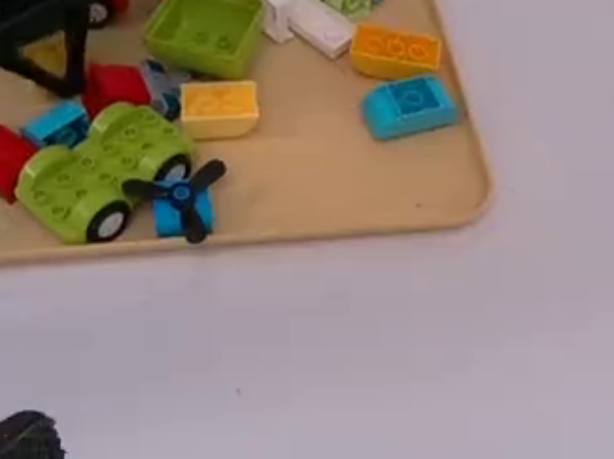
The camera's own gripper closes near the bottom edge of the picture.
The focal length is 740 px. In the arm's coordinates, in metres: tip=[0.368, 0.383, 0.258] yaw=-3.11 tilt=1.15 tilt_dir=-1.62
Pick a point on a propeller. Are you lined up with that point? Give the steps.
Propeller: at (182, 204)
Spot straight below the gripper: below the picture
Offset right in the picture ≈ -0.095 m
Offset up in the picture ≈ 0.226 m
Picture right, in the arm's axes = (cos(yaw), sin(yaw)) = (cos(-3.11), sin(-3.11)) = (-1.000, -0.032)
Picture up, in the arm's axes = (-sin(yaw), cos(yaw)) = (0.032, -1.000)
Move = offset right × picture right + offset up × picture up = -0.095 × (-1.000, -0.032) + 0.226 × (0.032, -1.000) = (0.102, -0.223) m
Goal = tip + move = (0.368, 0.383) + (0.102, -0.223) = (0.470, 0.160) m
Distance to move = √(0.102² + (-0.223)²) = 0.245 m
Lined up (within 0.02 m)? 0.245 ≥ 0.02, so no
